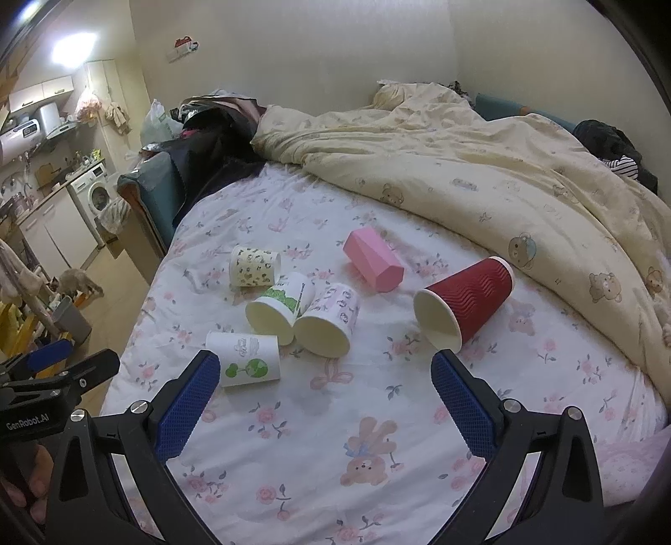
depth of point (530,251) relative to the red ribbed cup at (466,302), how much more
A: 9.2 cm B: 3.0 cm C: 5.2 cm
-> C
how far away is the tree-print cup at (245,361) from the camera in this shot
A: 55.1 cm B: 5.6 cm C: 11.9 cm D: 25.6 cm
-> D
Depth order question: does point (235,91) come after point (126,250) going away from the camera?
A: Yes B: No
-> A
